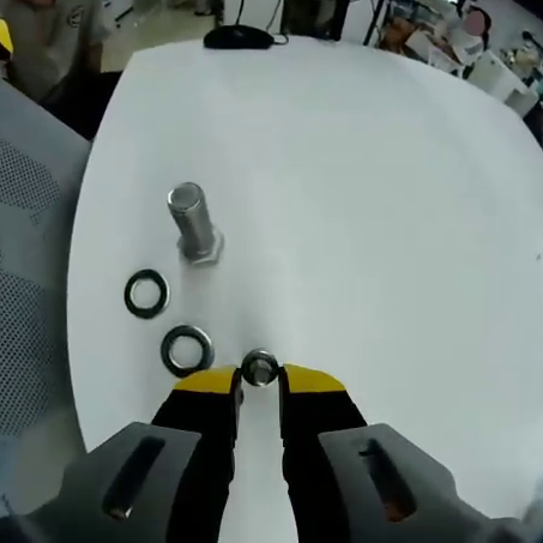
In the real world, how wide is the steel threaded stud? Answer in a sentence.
My estimate is 1.8 centimetres.

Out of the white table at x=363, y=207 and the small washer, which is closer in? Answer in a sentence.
That's the small washer.

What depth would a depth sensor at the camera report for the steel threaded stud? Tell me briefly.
Approximately 13.2 centimetres.

